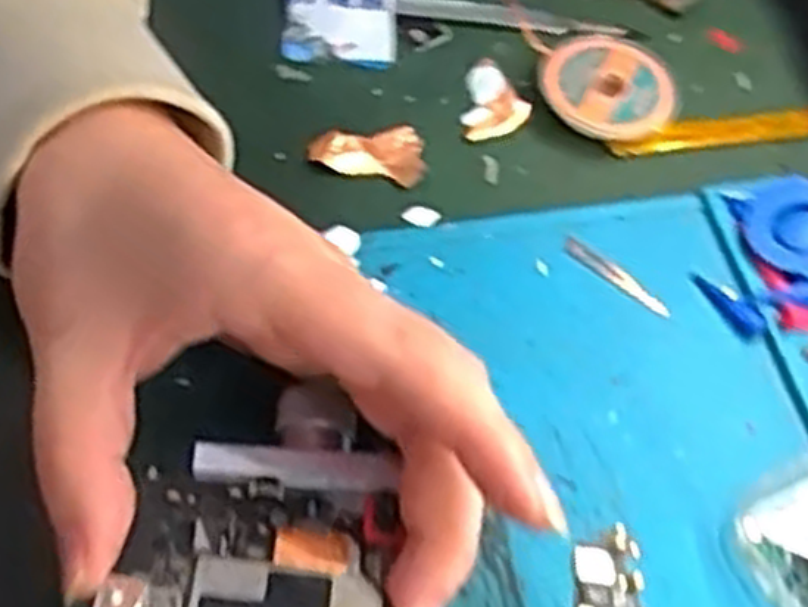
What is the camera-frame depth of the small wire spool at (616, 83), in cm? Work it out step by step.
Opposite edges: (538, 90), (676, 90)
Actual span across the line of sight ≈ 4.7 cm
Span in the image = 676 - 538 = 138 px
Focal length ≈ 1140 px
Depth = focal length · actual span / span in the image = 1140 · 4.7 / 138 = 38.8 cm
